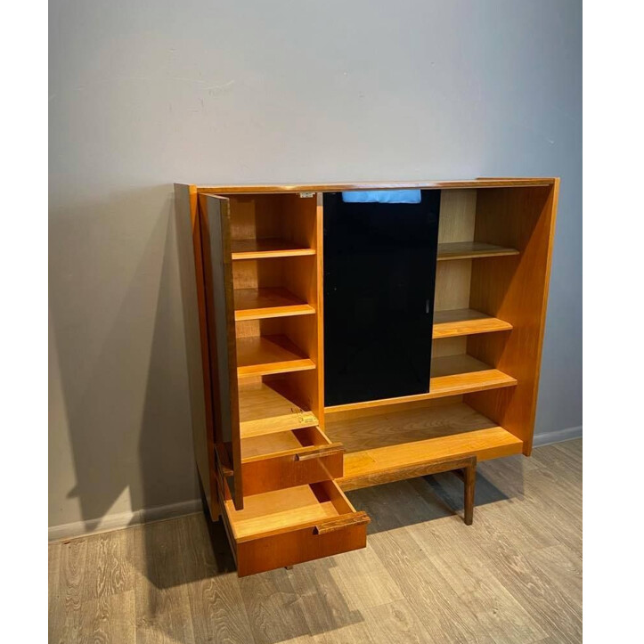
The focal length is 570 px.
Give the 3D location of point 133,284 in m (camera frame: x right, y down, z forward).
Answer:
(-0.69, -0.14, 2.11)

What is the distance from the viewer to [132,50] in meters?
1.93

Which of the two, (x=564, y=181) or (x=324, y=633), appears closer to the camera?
(x=324, y=633)

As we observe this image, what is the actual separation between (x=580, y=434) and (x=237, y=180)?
2.21 m

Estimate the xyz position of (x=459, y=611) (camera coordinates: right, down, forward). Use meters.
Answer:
(0.45, 0.95, 1.87)

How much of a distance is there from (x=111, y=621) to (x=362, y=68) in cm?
213

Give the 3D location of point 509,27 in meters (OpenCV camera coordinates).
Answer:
(0.77, -1.22, 2.40)

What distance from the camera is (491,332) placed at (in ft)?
8.12

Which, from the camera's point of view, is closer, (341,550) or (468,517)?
(341,550)

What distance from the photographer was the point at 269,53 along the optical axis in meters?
2.07

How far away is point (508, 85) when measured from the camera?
2.45 m

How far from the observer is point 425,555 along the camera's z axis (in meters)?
2.14

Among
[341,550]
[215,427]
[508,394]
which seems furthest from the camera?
[508,394]

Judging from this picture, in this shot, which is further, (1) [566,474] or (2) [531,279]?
(1) [566,474]

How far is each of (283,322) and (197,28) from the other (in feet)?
3.53

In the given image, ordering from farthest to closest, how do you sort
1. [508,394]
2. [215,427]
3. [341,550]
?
1. [508,394]
2. [215,427]
3. [341,550]

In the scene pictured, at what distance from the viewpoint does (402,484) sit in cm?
260

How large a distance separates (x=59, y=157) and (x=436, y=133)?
1433 mm

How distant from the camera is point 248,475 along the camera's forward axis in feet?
5.73

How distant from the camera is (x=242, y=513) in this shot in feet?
5.81

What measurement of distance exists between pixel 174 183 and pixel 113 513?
1316 millimetres

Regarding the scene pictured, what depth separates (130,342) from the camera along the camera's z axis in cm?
215

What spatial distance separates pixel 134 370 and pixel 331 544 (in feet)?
3.39
